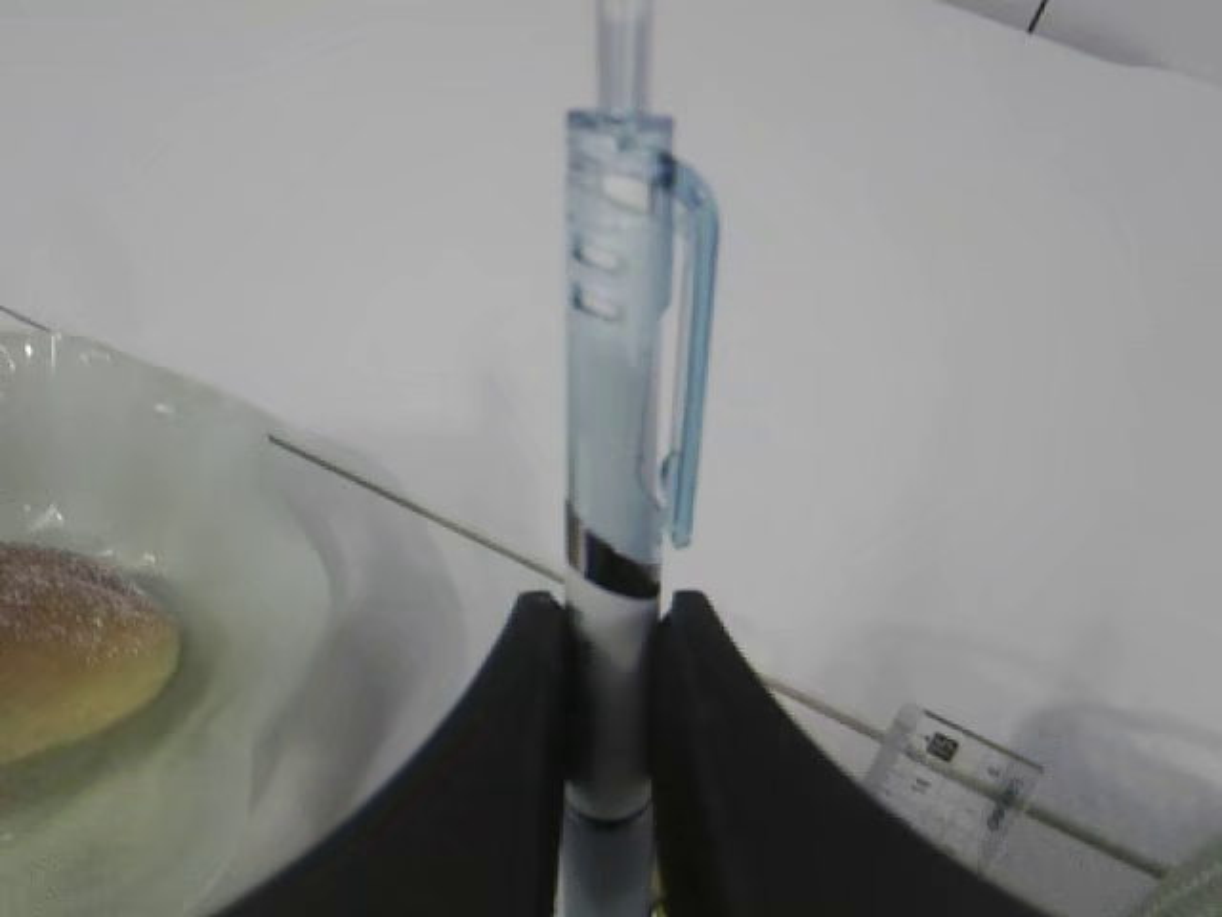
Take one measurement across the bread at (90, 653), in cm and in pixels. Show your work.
True span ≈ 5.1 cm
Endpoints: (90, 560), (90, 736)
Apparent span = 736 - 560 = 176 px
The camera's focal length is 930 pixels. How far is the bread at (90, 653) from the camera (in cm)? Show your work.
Depth = focal length · true span / apparent span = 930 · 5.1 / 176 = 26.9 cm
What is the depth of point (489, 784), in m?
0.076
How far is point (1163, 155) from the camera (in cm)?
60.9
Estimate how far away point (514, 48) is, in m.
0.581
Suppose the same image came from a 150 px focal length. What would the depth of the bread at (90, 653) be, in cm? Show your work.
Depth = focal length · true span / apparent span = 150 · 5.1 / 176 = 4.3 cm
